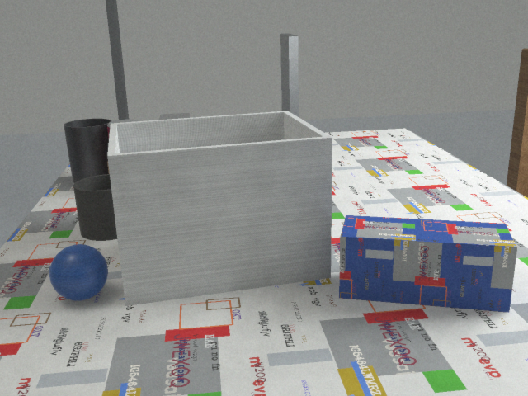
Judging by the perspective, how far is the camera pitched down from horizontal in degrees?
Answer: 19°
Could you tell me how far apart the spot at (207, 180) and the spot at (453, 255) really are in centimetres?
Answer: 28.4 centimetres
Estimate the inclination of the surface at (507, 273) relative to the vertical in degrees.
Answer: 0°
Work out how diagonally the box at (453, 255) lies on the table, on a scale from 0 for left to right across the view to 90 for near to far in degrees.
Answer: 13°
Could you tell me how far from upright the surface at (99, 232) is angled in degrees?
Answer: 1°
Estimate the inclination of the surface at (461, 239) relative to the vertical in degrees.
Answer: 89°
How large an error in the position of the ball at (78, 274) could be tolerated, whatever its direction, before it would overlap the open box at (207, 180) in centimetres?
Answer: 1.7 centimetres
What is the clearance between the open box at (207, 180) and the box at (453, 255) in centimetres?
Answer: 1.6 centimetres
